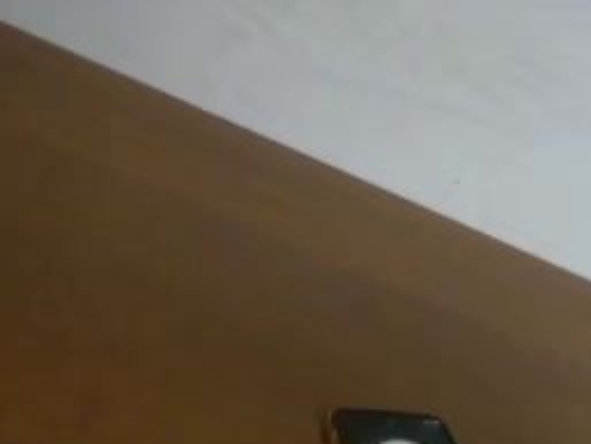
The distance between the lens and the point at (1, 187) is 424 mm.
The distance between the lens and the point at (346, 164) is 634 mm.
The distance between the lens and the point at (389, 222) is 591 mm.
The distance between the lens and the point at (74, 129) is 513 mm.
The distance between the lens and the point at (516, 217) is 639 mm.
